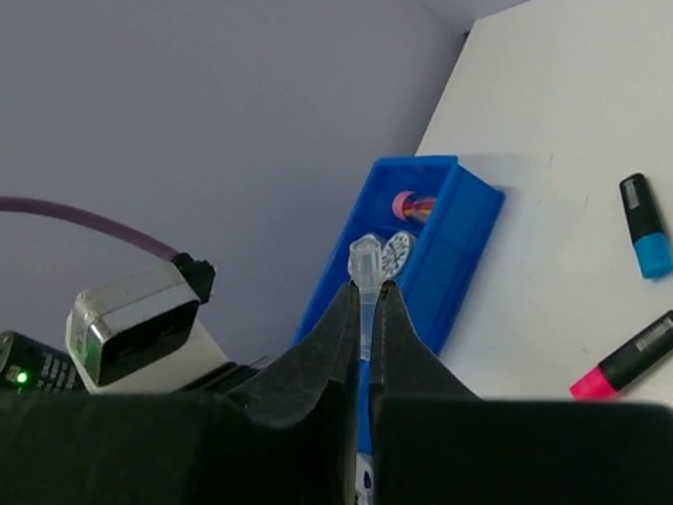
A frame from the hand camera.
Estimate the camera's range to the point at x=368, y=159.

893 mm.

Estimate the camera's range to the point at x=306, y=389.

81 mm.

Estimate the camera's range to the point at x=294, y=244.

859 mm.

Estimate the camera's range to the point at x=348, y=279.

764 mm.

